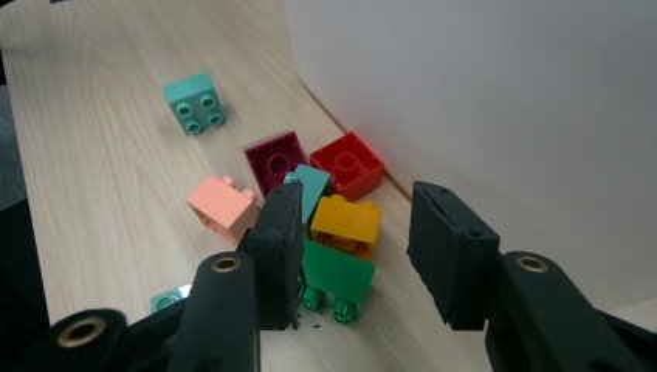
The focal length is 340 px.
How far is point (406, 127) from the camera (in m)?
0.156
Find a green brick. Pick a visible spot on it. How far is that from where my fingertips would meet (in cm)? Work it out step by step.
Where the fingertips would meet: pixel (354, 205), depth ≈ 11.2 cm
Green brick: pixel (189, 93), depth ≈ 21.9 cm
Ahead = object depth - fingertip depth = 21.9 - 11.2 = 10.7 cm
Right of the fingertips ≈ -9.9 cm
Down from the fingertips ≈ -6.6 cm
Distance = sqrt(ahead^2 + right^2 + down^2) = sqrt(10.7^2 + (-9.9)^2 + (-6.6)^2) = 16.0 cm
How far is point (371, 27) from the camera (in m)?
0.138
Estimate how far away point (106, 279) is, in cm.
18.5
